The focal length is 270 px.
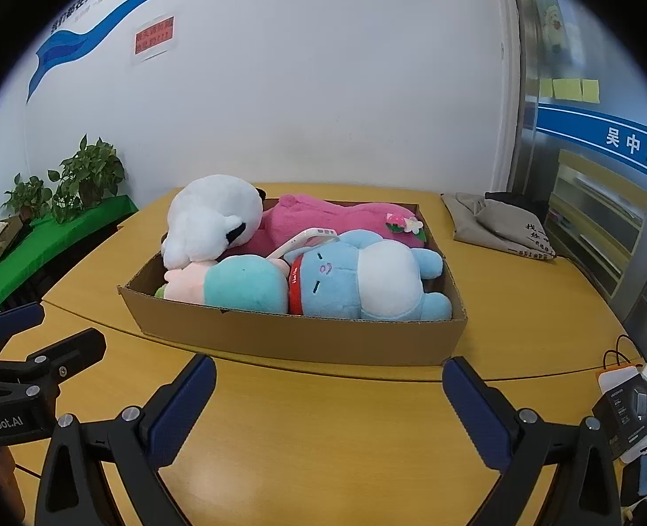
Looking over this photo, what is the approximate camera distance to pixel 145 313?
0.31 m

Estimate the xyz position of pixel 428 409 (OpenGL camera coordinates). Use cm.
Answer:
(11.8, -16.4, -25.7)

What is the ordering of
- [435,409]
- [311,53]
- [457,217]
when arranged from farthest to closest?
[311,53]
[457,217]
[435,409]

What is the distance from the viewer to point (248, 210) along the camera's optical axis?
1.329 ft

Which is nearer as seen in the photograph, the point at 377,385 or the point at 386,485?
the point at 386,485

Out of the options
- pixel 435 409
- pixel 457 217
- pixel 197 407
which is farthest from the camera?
pixel 457 217

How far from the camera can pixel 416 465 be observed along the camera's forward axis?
0.20 metres

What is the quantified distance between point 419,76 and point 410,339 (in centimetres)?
88.4

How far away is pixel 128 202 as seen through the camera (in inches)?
43.99

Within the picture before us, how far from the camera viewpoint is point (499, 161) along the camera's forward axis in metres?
0.83

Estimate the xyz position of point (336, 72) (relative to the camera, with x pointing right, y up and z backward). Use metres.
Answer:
(0.039, 0.655, -0.767)

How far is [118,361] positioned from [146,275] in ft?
0.47

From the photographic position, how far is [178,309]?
290 millimetres

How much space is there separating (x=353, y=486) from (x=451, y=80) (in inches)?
42.54

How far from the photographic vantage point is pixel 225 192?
38.0cm

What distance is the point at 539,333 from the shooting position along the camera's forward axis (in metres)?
0.34

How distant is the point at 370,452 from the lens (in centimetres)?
22.0

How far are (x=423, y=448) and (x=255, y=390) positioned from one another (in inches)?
7.80

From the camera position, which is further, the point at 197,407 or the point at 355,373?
the point at 355,373

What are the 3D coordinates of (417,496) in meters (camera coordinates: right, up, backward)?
(0.087, -0.218, -0.172)

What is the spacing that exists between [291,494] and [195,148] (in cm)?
115.9

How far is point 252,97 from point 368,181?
539 mm

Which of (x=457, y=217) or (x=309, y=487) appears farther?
(x=457, y=217)
